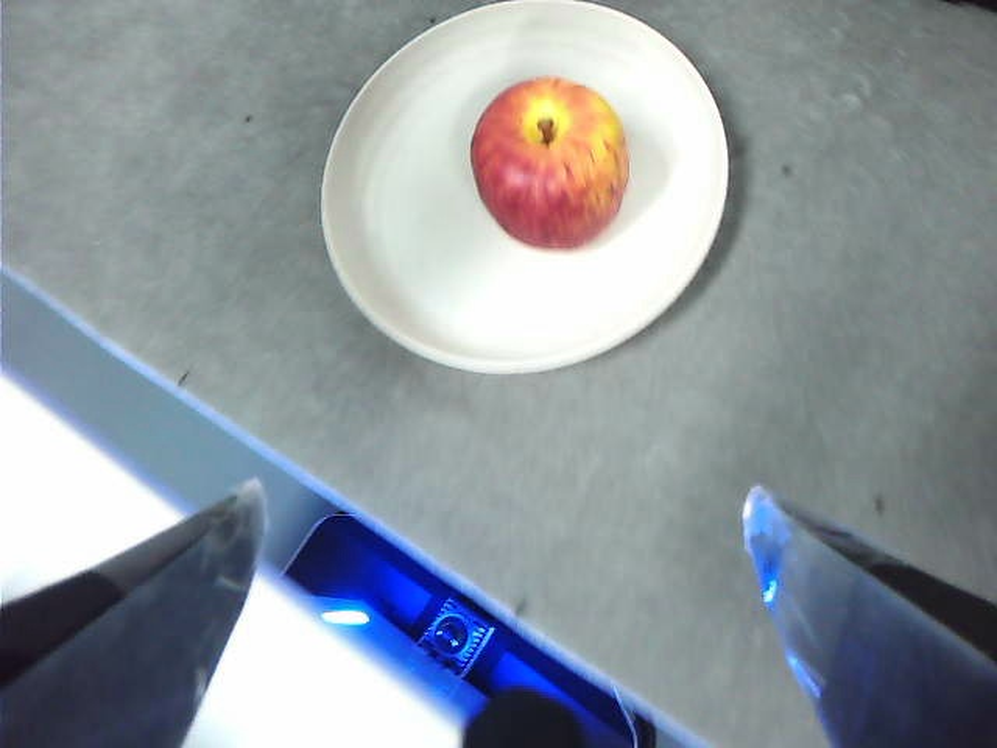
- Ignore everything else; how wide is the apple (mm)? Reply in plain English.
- The breadth of the apple is about 66 mm.
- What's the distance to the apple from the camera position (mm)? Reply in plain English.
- The camera's distance to the apple comes out to 299 mm.
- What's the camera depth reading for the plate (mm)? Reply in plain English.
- The plate sits 354 mm from the camera.
